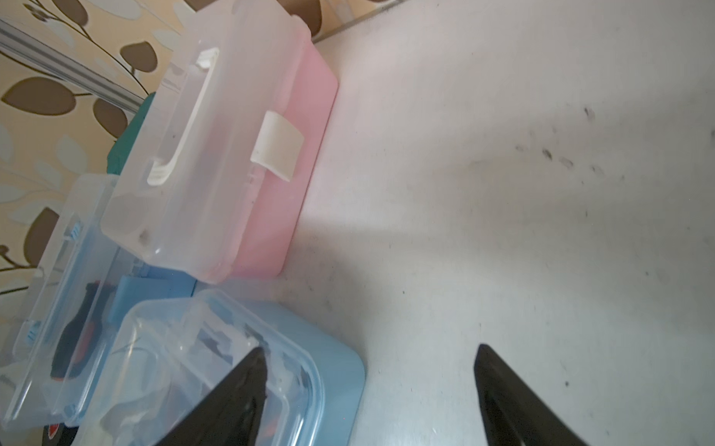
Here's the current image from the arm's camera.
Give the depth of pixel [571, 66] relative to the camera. 200 mm.
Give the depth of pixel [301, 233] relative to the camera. 293 mm.
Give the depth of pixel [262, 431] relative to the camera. 176 mm.
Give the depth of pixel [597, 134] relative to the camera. 180 mm.
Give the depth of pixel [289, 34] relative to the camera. 254 mm.
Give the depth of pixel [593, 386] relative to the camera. 151 mm.
